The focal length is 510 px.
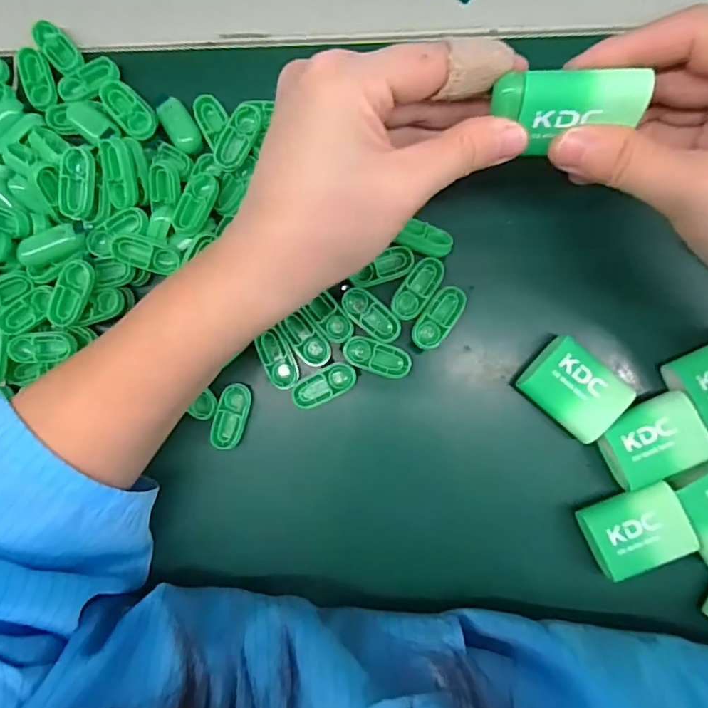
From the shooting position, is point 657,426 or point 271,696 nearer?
point 271,696

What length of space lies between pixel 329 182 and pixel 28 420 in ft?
0.49

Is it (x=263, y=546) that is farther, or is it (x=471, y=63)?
(x=263, y=546)

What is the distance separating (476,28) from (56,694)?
343mm

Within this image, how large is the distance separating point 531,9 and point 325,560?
0.31m

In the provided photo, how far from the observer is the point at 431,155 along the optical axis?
0.605ft

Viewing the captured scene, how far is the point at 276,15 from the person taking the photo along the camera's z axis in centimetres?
27.4

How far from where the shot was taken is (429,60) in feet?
0.57

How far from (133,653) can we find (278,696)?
2.50 inches

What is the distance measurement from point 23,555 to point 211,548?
0.10 m

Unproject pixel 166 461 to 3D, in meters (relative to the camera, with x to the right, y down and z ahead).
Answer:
(-0.107, 0.060, 0.279)

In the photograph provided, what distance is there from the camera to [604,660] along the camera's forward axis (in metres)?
0.23

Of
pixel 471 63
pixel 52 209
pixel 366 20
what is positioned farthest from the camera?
pixel 366 20

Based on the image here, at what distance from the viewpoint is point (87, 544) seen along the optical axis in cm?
21.4

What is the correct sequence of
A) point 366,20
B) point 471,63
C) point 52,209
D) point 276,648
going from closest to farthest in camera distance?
point 471,63 < point 276,648 < point 52,209 < point 366,20

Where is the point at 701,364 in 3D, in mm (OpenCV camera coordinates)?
(159, 4, 254)

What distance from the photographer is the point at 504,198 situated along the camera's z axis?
270 millimetres

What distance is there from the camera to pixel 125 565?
25.3 cm

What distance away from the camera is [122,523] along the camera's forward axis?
0.22 meters

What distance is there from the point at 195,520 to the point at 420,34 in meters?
0.29

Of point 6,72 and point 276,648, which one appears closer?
point 276,648

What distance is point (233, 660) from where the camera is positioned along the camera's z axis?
0.653ft

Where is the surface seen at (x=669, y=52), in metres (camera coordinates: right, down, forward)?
(0.102, -0.099, 0.175)
